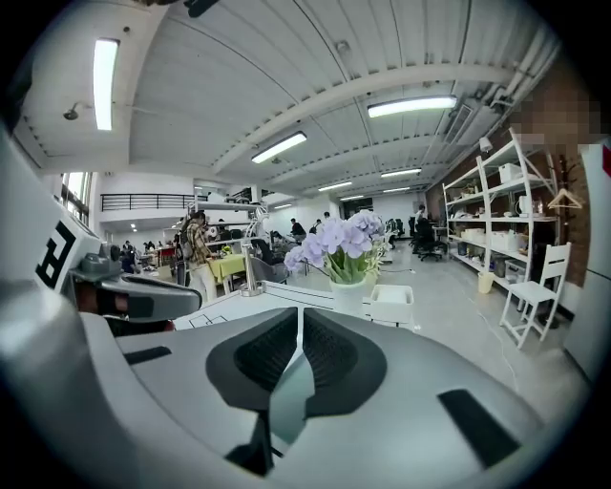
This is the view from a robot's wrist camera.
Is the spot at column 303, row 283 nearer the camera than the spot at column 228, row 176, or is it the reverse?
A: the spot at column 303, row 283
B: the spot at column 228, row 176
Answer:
A
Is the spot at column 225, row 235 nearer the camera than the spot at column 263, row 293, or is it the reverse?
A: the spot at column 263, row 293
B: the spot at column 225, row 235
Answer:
A
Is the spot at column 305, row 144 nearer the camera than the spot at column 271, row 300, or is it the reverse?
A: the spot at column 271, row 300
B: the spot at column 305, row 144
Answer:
A
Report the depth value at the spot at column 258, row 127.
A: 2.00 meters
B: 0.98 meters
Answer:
A
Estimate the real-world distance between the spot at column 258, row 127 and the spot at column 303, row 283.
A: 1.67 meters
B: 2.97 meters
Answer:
B
